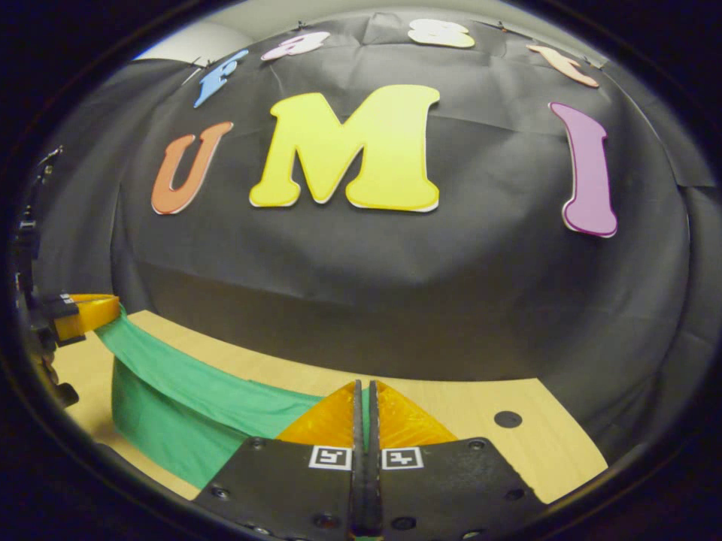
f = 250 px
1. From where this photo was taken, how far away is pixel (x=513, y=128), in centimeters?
29.0 centimeters
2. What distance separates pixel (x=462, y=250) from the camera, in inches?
13.3 inches
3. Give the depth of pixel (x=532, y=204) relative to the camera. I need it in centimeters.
29.2 centimeters
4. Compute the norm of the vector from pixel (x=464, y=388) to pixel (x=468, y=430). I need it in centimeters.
12.9 centimeters
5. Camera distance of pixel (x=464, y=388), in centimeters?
39.1 centimeters
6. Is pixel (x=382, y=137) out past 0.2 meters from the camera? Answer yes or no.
Yes
